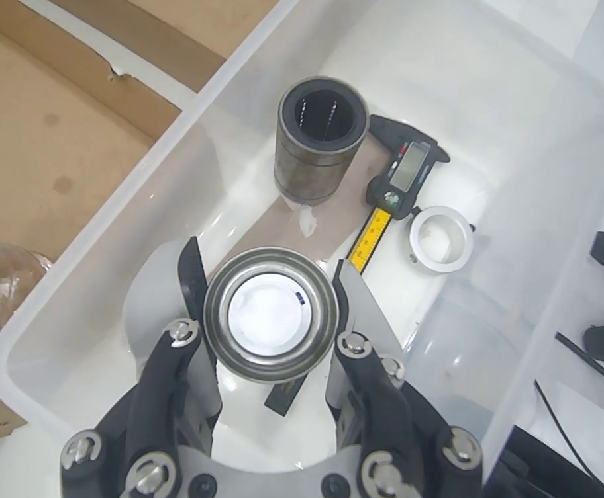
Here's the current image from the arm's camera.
What's the straight distance from the caliper at 404,174 over to the dark metal sleeve at 321,144?

3.7 in.

What's the straight distance from the surface at 104,280 over to the surface at 6,172?

6.8 in.

What's the straight distance from the surface at 167,313 over to the surface at 589,141?

9.9 in.

What's the straight distance from the surface at 224,52 over to the surface at 591,28?

16.6 in.

Which sits in front relative to the camera, the caliper at 404,174 or the surface at 355,146?

The surface at 355,146.

Is the dark metal sleeve at 321,144 more than 4.3 in from where the picture was taken?

Yes.

Of the surface at 589,141 and the surface at 224,52, which lies nearer to the camera?

The surface at 589,141.

Find the depth of the surface at 167,313.

3.9 in.

